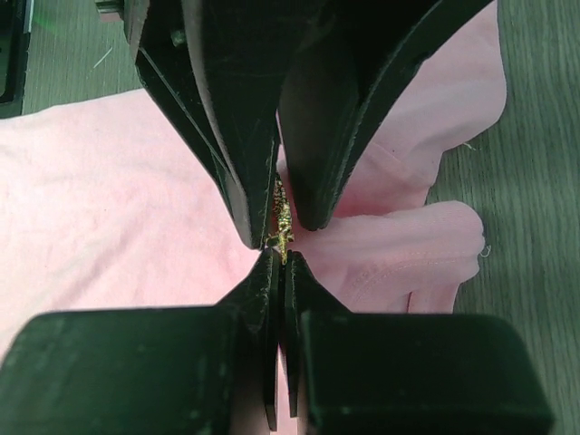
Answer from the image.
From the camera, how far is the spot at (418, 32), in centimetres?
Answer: 7.7 centimetres
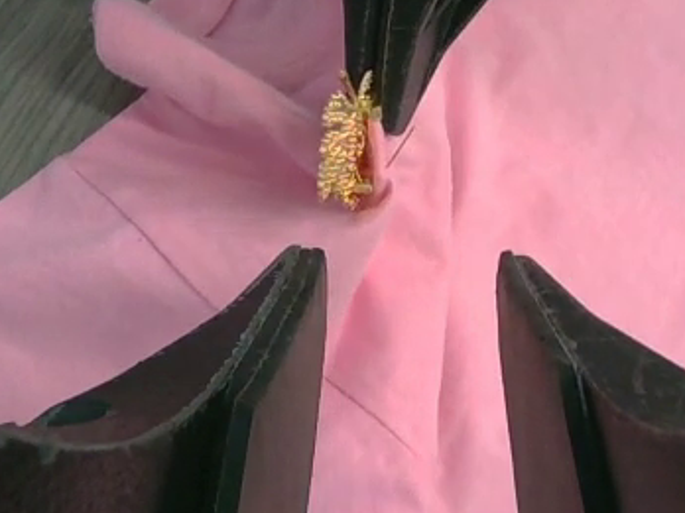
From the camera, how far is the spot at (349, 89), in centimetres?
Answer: 20.3 centimetres
